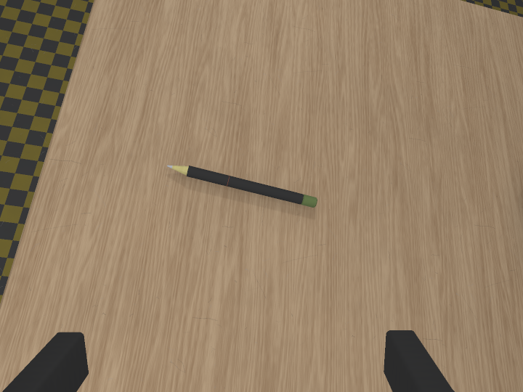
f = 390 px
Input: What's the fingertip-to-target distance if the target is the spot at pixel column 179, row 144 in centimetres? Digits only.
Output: 28
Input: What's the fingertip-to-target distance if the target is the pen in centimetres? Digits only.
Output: 25
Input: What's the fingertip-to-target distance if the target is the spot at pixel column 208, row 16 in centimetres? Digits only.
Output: 40
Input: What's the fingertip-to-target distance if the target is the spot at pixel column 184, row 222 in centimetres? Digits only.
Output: 24
